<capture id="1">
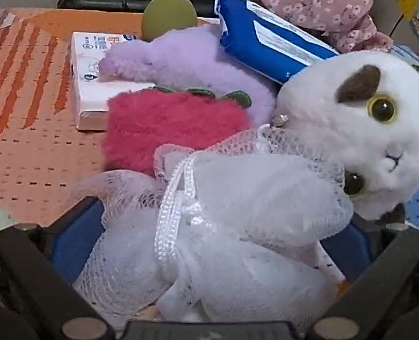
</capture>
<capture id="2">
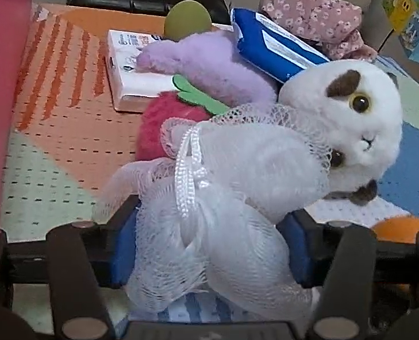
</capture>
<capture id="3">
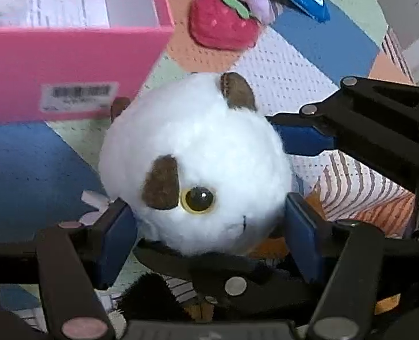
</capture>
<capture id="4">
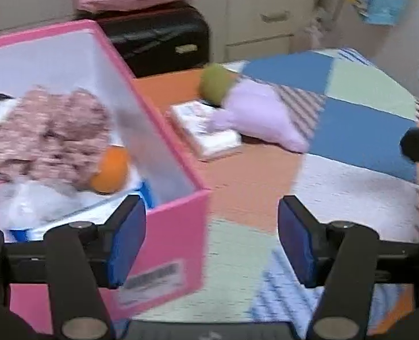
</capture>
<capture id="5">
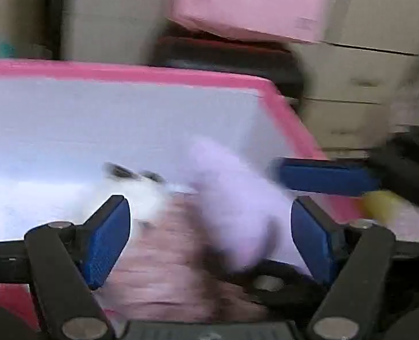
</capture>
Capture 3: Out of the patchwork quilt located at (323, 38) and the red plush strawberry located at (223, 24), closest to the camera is the red plush strawberry.
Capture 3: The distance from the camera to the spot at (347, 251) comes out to 9 cm.
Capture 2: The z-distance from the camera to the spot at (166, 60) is 26 cm.
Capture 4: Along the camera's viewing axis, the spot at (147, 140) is 34 cm out.
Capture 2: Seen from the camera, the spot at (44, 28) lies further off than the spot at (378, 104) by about 13 cm.
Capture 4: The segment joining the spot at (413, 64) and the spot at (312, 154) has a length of 77 cm.
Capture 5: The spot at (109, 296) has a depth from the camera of 20 cm.
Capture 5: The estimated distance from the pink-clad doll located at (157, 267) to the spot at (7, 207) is 15 cm.
